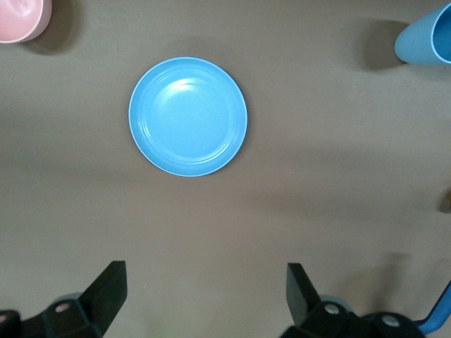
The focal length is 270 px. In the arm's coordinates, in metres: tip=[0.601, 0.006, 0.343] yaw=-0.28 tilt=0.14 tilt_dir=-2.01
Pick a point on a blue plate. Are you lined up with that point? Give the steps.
Blue plate: at (188, 116)
Spot straight below the gripper: (223, 156)
Error right in the picture ≈ -0.058 m
Error up in the picture ≈ 0.070 m
Picture right, in the arm's axes = (cos(yaw), sin(yaw)) = (cos(-0.28), sin(-0.28)) = (0.961, -0.276)
Picture up, in the arm's axes = (-sin(yaw), cos(yaw)) = (0.276, 0.961)
Move = error right * picture right + error up * picture up = -0.058 * (0.961, -0.276) + 0.070 * (0.276, 0.961) = (-0.036, 0.083) m
Target = tip + move = (0.601, 0.006) + (-0.036, 0.083) = (0.565, 0.089) m
Length of the move = sqrt((-0.036)^2 + 0.083^2) = 0.090 m
Lined up (within 0.02 m)? 0.090 >= 0.02, so no
